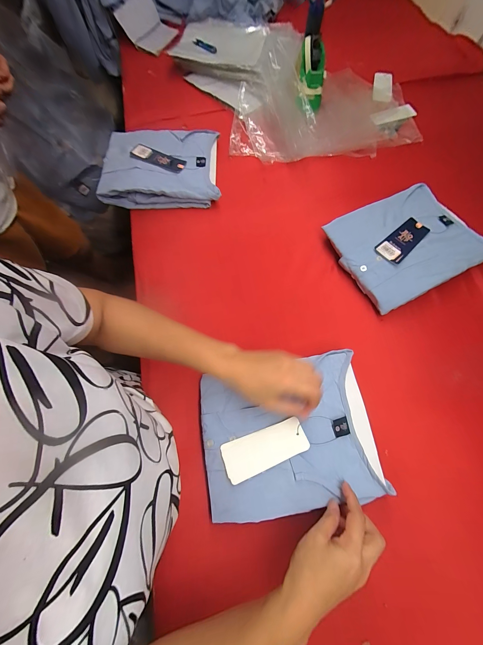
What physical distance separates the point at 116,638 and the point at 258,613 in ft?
0.522

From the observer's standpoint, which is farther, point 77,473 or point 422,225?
point 422,225

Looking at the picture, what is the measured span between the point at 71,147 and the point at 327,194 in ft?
3.380

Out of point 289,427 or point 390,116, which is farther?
point 390,116

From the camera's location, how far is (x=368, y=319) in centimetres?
45.0

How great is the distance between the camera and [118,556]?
7.18 inches

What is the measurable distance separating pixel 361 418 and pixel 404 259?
29.6 centimetres

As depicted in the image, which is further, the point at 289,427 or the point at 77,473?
the point at 289,427

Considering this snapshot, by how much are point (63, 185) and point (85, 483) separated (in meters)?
1.289

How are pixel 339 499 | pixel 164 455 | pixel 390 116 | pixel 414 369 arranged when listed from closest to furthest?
pixel 164 455
pixel 339 499
pixel 414 369
pixel 390 116

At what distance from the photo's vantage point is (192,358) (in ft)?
1.017

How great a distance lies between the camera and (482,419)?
0.383m

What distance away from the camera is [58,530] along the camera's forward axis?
16.3 centimetres

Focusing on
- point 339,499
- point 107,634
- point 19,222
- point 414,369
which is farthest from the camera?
point 19,222

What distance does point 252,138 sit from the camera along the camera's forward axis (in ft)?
2.008

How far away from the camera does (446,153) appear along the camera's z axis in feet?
1.880

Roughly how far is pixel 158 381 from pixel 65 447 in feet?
0.658

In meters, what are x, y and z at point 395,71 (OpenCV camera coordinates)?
(0.490, -0.796, 0.751)

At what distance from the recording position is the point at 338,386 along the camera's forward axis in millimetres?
372

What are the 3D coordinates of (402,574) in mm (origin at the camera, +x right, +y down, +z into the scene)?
(219, 343, 322)

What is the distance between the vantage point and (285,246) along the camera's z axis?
51.6 cm

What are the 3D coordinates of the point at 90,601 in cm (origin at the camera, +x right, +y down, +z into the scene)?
(-10.1, 18.7, 15.8)

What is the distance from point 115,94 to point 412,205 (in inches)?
46.10
